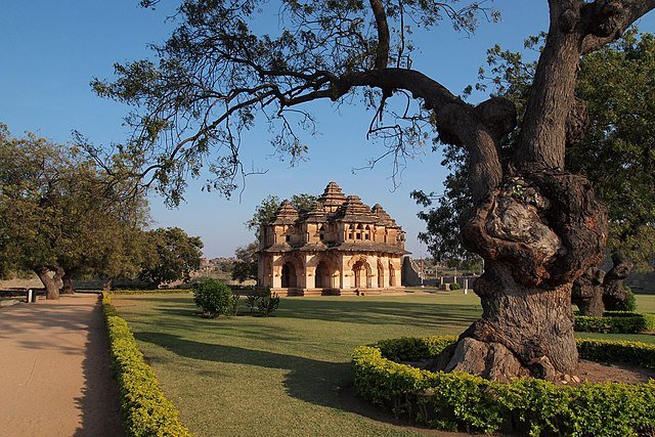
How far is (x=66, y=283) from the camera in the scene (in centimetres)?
3659

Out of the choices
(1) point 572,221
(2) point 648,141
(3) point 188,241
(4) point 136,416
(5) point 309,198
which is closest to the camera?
(4) point 136,416

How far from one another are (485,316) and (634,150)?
281 inches

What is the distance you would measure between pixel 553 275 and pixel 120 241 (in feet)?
93.3

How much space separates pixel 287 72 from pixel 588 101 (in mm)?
7184

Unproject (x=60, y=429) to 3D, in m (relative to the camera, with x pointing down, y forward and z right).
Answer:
(2.42, 5.94, -3.06)

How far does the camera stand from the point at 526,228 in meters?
6.25

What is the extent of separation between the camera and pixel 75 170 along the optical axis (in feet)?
89.5

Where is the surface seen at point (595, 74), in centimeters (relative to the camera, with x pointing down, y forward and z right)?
(-349, 1252, 647)

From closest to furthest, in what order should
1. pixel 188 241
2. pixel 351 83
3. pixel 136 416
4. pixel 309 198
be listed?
pixel 136 416 → pixel 351 83 → pixel 188 241 → pixel 309 198

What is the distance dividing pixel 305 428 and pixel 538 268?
10.9 ft

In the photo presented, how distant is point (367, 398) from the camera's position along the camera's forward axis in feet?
22.1

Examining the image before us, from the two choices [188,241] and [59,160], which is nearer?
[59,160]

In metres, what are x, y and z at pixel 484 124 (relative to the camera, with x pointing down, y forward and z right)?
(-1.35, 7.39, 2.24)

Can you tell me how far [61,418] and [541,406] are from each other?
5.61m

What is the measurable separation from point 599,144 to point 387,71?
674 centimetres

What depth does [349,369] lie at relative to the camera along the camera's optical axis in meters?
9.01

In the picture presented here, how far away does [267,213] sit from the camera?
52688 mm

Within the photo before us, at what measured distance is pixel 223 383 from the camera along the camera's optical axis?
793cm

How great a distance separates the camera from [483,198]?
6684 millimetres

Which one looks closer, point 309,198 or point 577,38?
point 577,38

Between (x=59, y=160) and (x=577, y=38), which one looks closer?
(x=577, y=38)

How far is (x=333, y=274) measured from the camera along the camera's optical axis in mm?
41031
